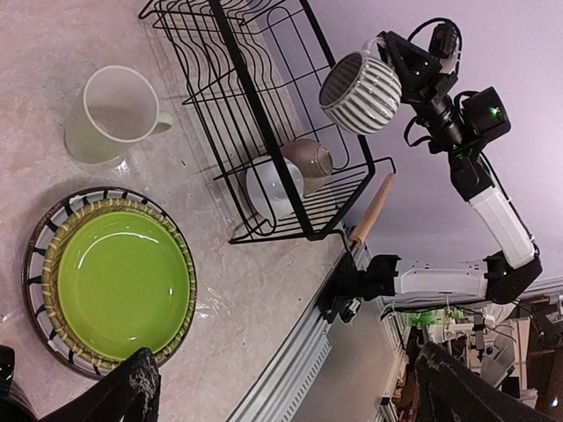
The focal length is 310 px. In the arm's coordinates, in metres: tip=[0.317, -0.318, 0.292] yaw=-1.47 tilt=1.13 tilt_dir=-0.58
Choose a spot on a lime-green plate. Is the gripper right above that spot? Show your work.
Lime-green plate: pixel (124, 277)
Where the gripper would land: (79, 322)
Error right in the image ≈ 0.049 m
Error up in the image ≈ 0.049 m
Image right, in the arm's axes = (cos(yaw), sin(yaw)) = (cos(-1.47), sin(-1.47)) = (0.101, -0.995)
Image up, in the arm's axes = (-sin(yaw), cos(yaw)) = (0.995, 0.101)
Move = error right × image right + error up × image up = 0.049 × (0.101, -0.995) + 0.049 × (0.995, 0.101) = (0.054, -0.044) m
New position = tip + move = (0.317, -0.318) + (0.054, -0.044) = (0.371, -0.362) m
Length of the move = √(0.054² + (-0.044)²) = 0.070 m
Lined up (within 0.02 m)? 0.070 ≥ 0.02, so no
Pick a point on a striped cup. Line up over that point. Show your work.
Striped cup: pixel (361, 90)
Where the gripper would land: (79, 322)
Error right in the image ≈ 0.168 m
Error up in the image ≈ 0.237 m
Image right, in the arm's axes = (cos(yaw), sin(yaw)) = (cos(-1.47), sin(-1.47)) = (0.101, -0.995)
Image up, in the arm's axes = (-sin(yaw), cos(yaw)) = (0.995, 0.101)
Move = error right × image right + error up × image up = 0.168 × (0.101, -0.995) + 0.237 × (0.995, 0.101) = (0.253, -0.143) m
New position = tip + move = (0.317, -0.318) + (0.253, -0.143) = (0.570, -0.461) m
Length of the move = √(0.253² + (-0.143)²) = 0.291 m
Lined up before the move (within 0.02 m)? 0.291 ≥ 0.02, so no
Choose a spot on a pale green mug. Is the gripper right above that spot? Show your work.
Pale green mug: pixel (116, 112)
Where the gripper would land: (79, 322)
Error right in the image ≈ 0.002 m
Error up in the image ≈ 0.223 m
Image right, in the arm's axes = (cos(yaw), sin(yaw)) = (cos(-1.47), sin(-1.47)) = (0.101, -0.995)
Image up, in the arm's axes = (-sin(yaw), cos(yaw)) = (0.995, 0.101)
Move = error right × image right + error up × image up = 0.002 × (0.101, -0.995) + 0.223 × (0.995, 0.101) = (0.222, 0.021) m
New position = tip + move = (0.317, -0.318) + (0.222, 0.021) = (0.539, -0.297) m
Length of the move = √(0.222² + 0.021²) = 0.223 m
Lined up (within 0.02 m)? 0.223 ≥ 0.02, so no
